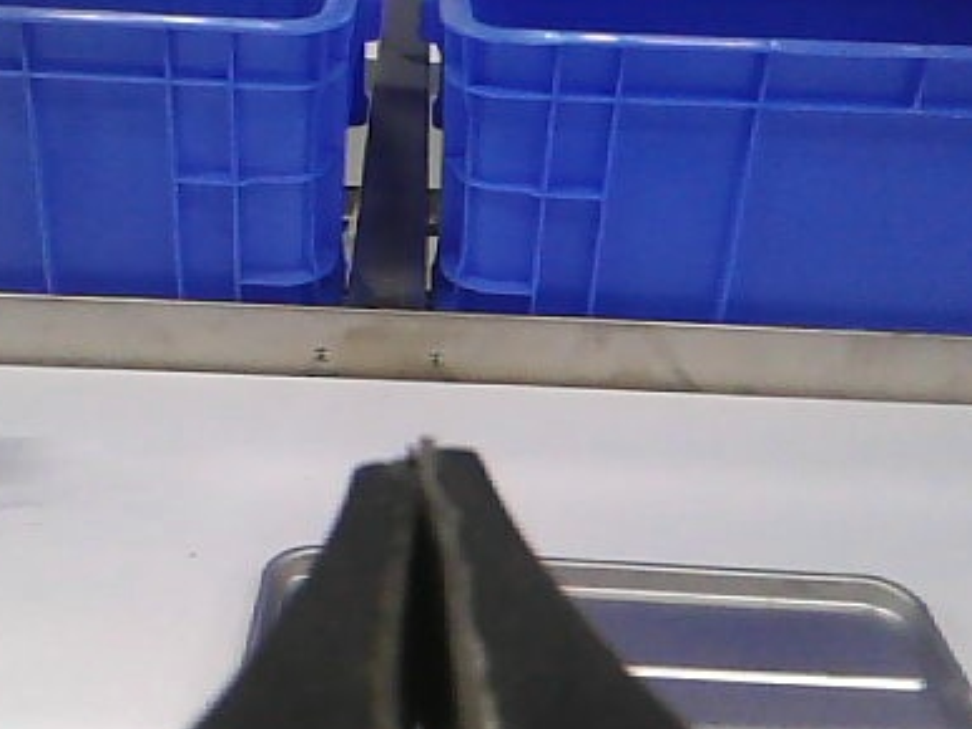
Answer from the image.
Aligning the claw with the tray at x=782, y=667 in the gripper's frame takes 5 inches right and 9 inches down.
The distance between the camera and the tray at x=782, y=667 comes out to 16 inches.
